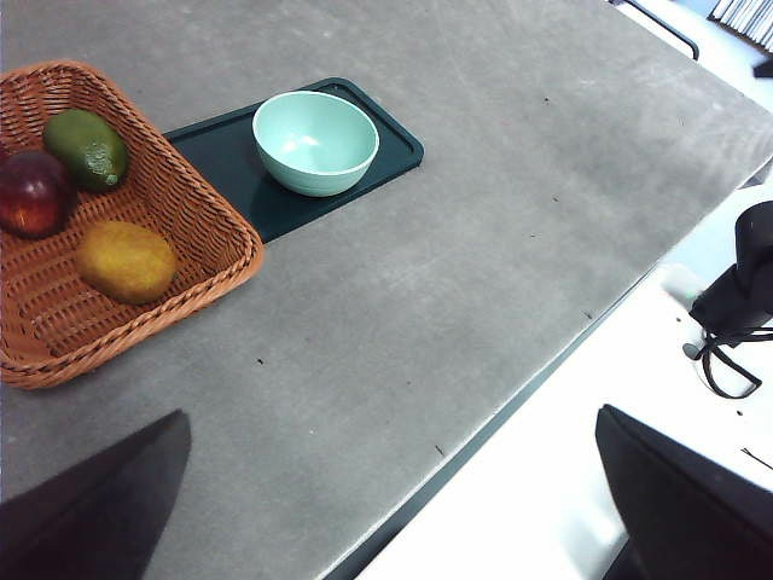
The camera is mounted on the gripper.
How wide do my fingers need to spread to hold the green avocado? Reply in plain English.

About 4.9 cm.

What's the overall length of the green avocado? Reply in plain English.

Maybe 7.3 cm.

Is it the green avocado or the teal bowl that's farther from the camera? Reply in plain English.

the teal bowl

